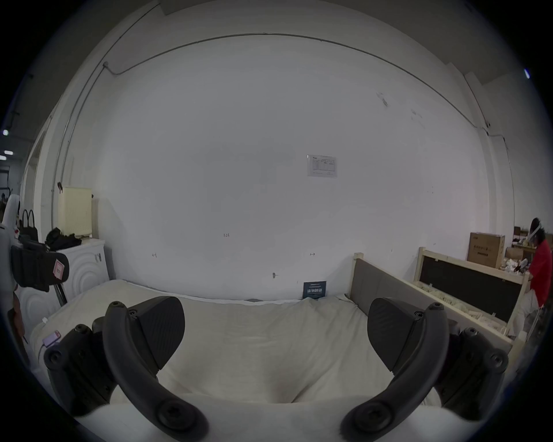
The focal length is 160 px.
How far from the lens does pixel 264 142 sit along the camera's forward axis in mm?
1101

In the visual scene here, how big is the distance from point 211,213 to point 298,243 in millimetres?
658

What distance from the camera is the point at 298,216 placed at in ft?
3.754

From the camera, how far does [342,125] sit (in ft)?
3.679

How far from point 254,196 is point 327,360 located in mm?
1048

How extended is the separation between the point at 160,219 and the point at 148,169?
45.4cm

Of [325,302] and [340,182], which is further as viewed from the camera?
[340,182]

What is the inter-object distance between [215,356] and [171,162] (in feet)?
4.324

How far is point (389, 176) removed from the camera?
1.168 metres

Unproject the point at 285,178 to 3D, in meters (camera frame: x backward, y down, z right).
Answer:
(-1.125, -0.303, 0.061)

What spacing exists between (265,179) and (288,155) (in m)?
0.246

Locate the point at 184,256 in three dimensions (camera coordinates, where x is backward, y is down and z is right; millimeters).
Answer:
(-1107, 273, -708)

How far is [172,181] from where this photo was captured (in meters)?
1.078

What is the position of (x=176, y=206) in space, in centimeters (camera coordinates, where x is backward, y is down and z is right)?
(-109.0, -11.2, -75.8)

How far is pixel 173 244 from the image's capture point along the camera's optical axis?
1.100 meters

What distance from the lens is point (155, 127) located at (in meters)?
1.031

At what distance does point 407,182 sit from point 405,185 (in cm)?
5.1

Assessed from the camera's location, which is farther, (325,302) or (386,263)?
(386,263)

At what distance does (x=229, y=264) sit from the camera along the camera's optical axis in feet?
3.706

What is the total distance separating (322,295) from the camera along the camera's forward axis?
117.2 centimetres

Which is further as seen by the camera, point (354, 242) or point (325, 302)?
point (354, 242)
